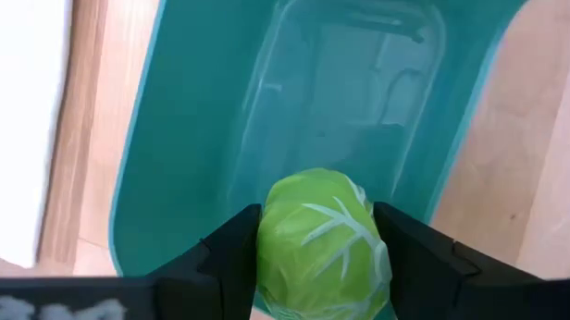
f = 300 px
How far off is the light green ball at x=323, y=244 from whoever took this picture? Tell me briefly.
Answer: That's 3.0in.
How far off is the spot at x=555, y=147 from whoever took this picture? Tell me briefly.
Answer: That's 4.5in.
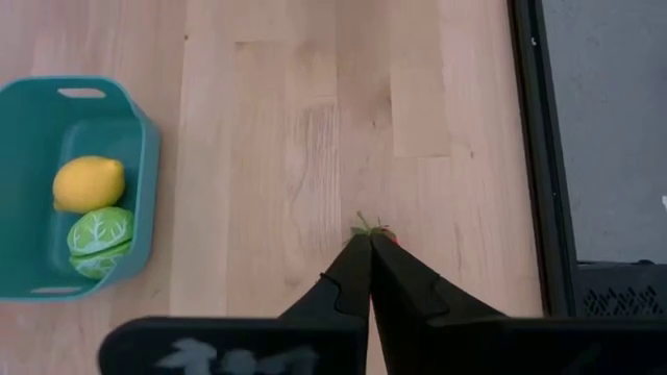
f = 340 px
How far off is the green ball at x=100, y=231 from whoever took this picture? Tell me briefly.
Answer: That's 9.3in.
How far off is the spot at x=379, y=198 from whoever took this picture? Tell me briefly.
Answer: That's 11.1in.
